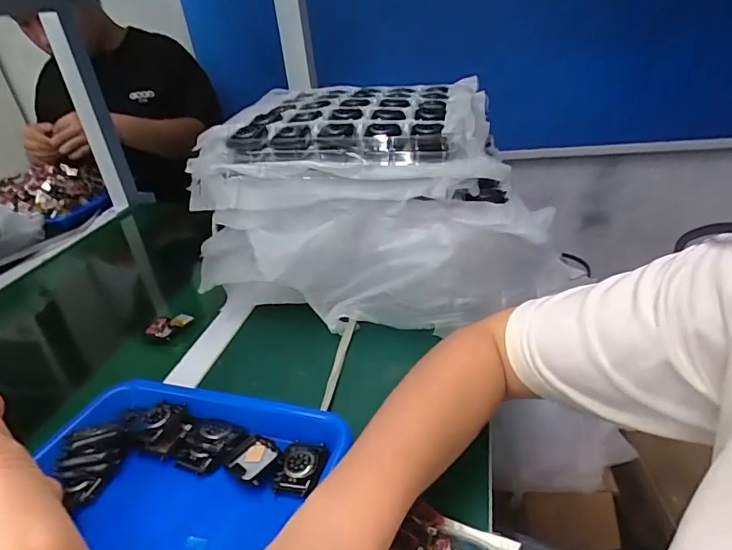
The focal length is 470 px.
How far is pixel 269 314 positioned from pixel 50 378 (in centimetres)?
152.9

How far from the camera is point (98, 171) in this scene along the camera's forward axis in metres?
0.907

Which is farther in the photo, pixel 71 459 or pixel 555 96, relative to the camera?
pixel 555 96

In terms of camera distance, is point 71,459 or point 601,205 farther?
point 601,205

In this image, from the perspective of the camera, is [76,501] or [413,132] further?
[413,132]

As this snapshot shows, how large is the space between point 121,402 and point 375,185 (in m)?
0.313

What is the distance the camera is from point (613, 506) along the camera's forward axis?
0.757 meters

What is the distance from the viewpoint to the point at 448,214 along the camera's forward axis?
477 mm

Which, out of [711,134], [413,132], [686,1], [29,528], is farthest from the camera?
[711,134]

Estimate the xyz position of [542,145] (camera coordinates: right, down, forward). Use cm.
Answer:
(36.9, -27.1, 99.2)

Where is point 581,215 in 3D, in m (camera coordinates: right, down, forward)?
(0.554, -0.153, 1.222)

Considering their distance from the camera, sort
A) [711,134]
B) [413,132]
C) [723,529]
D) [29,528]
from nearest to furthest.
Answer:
1. [29,528]
2. [723,529]
3. [413,132]
4. [711,134]

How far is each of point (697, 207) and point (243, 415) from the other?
1.252 m

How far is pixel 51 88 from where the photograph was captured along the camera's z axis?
112.9 cm

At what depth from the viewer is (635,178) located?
116.4cm

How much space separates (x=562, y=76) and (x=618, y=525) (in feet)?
2.452

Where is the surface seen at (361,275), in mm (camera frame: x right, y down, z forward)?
(-5, 0, 513)

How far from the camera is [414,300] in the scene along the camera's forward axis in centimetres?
48.0

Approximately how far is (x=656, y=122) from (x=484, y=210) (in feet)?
2.536

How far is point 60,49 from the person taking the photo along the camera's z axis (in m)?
0.808

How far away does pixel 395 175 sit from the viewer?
458 millimetres

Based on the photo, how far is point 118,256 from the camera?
3.295ft

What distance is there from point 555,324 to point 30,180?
974 millimetres
